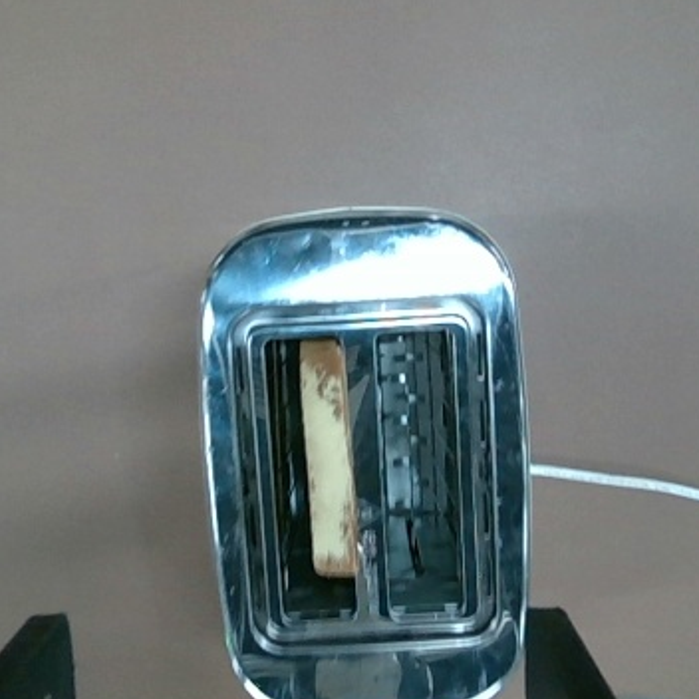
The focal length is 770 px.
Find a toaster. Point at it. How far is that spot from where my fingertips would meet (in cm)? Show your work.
Where the fingertips would meet: at (299, 624), depth ≈ 16.4 cm
Toaster: at (497, 362), depth ≈ 35.8 cm
Ahead = object depth − fingertip depth = 35.8 − 16.4 = 19.4 cm
Right of the fingertips ≈ 7.9 cm
Down from the fingertips ≈ -5.2 cm
Straight-line distance = √(ahead² + right² + down²) = √(19.4² + 7.9² + (-5.2)²) = 21.6 cm
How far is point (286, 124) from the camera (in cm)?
52.2
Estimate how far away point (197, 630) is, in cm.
56.0
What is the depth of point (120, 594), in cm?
55.8
